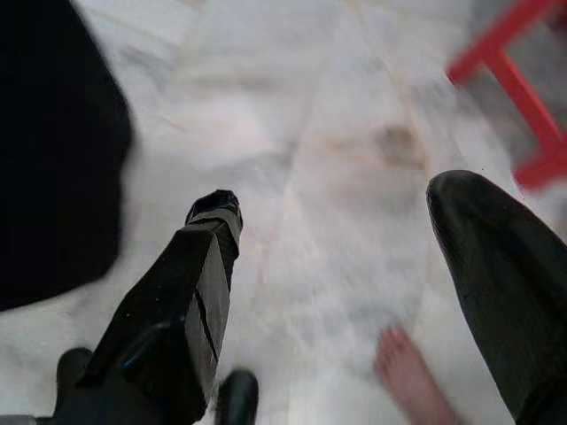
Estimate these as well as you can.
The camera is separated from the spot at pixel (293, 234) by 71.0 centimetres.
The image puts the spot at pixel (520, 216) at a depth of 7.1 centimetres.
In this image, the depth of the spot at pixel (348, 314) is roughly 68.4 centimetres.
Of the spot at pixel (275, 349) and the spot at pixel (506, 267), the one sitting further away is the spot at pixel (275, 349).
